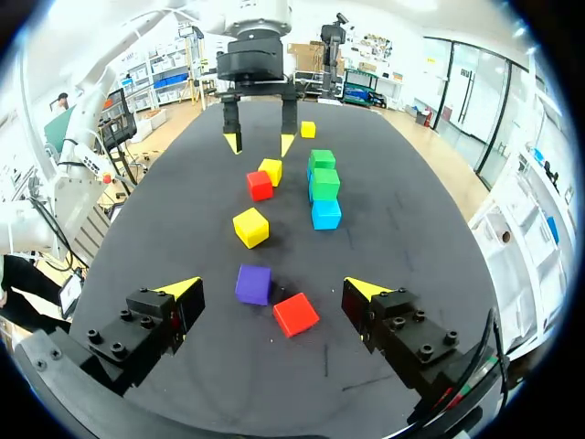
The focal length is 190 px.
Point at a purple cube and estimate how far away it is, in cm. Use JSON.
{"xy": [253, 284], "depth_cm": 16.8}
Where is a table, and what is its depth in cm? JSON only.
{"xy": [411, 275], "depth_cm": 20.0}
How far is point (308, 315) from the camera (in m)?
0.150
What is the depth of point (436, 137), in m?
2.729
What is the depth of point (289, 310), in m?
0.153
